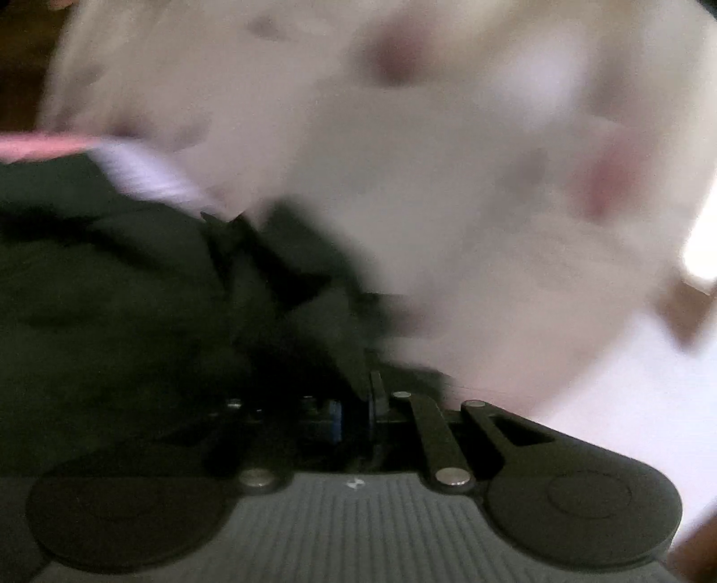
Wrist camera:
The spot at pixel (145, 249) nearer to the lens than the spot at pixel (310, 95)? Return a boolean. true
The spot at pixel (518, 382) nearer to the lens than the spot at pixel (484, 68)? Return a boolean. false
Along the viewing direction, how far away is the spot at pixel (553, 391)? I need it in inches. Just the number. 14.5
Estimate the camera's range to the spot at pixel (498, 251). I need it in inches. Just the number. 13.6
Could you tell me how far apart the spot at pixel (498, 251) and the spot at pixel (529, 331) really are? I need it in inches. Just the number. 4.1
distance from camera to the spot at pixel (529, 331)? I need it in inches. Just the number. 14.0
how far away is the spot at pixel (484, 68) from the spot at pixel (145, 249)
I need it in inches. Just the number. 16.0
From the spot at pixel (518, 382), how far is the spot at pixel (553, 391)? I need it in inches. Just the number. 2.2
